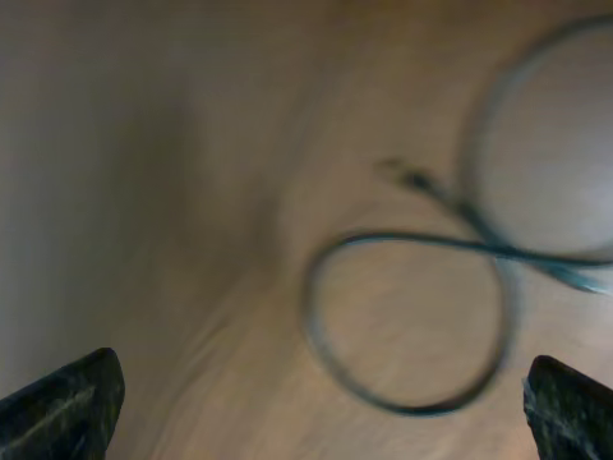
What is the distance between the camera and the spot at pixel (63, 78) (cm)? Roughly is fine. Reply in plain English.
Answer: Looking through the camera, the spot at pixel (63, 78) is about 40cm away.
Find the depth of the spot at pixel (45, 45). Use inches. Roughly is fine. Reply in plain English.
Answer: The distance between the lens and the spot at pixel (45, 45) is 16in.
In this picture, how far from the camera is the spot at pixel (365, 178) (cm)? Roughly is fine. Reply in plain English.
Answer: The range from the camera to the spot at pixel (365, 178) is 29cm.
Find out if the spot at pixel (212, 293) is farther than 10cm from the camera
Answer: Yes
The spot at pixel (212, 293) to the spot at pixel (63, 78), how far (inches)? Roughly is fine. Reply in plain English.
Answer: The distance from the spot at pixel (212, 293) to the spot at pixel (63, 78) is 10in.
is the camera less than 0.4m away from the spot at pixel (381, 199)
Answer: Yes
